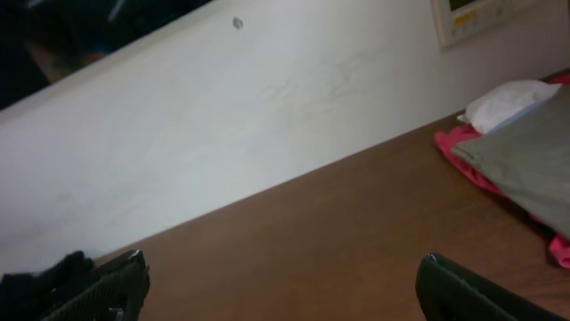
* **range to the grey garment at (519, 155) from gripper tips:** 39.4 centimetres
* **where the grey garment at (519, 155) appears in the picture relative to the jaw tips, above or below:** above
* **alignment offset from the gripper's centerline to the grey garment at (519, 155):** 29.2 centimetres right; 7.1 centimetres down
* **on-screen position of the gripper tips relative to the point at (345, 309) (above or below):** above
